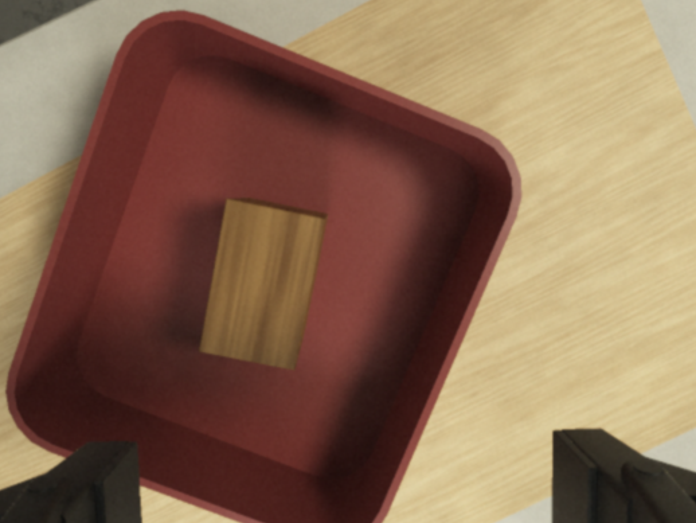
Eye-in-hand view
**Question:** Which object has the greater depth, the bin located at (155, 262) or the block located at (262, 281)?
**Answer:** From the camera's viewpoint, the farther of the bin located at (155, 262) and the block located at (262, 281) is the bin.

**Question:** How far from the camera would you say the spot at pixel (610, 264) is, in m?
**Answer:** The camera is separated from the spot at pixel (610, 264) by 0.276 m.

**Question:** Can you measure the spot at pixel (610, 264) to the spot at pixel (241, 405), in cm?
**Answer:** The distance separating the spot at pixel (610, 264) and the spot at pixel (241, 405) is roughly 19.9 cm.

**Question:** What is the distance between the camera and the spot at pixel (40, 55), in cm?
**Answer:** The estimated depth of the spot at pixel (40, 55) from the camera is 26.1 cm.

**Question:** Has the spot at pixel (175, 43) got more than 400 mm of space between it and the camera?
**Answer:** No.

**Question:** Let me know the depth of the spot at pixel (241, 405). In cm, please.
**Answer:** From the viewpoint of this photo, the spot at pixel (241, 405) is 27.9 cm away.

